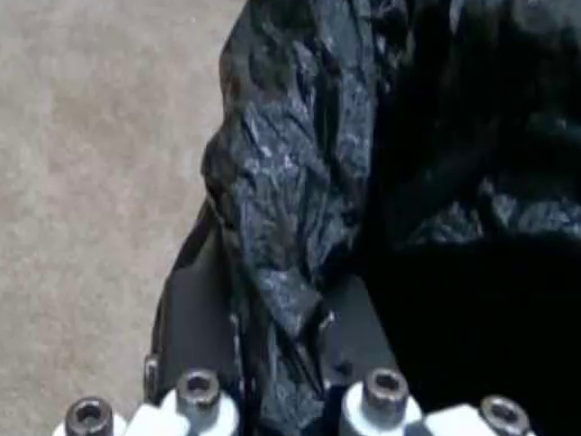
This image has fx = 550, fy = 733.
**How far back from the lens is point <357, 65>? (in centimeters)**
around 12.9 centimeters

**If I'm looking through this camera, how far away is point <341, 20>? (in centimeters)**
around 13.1 centimeters

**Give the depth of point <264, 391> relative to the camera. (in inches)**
around 3.7 inches

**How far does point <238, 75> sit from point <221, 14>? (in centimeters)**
around 100.2 centimeters

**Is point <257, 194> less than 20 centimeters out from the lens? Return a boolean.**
true

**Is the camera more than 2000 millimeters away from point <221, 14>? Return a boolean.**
false

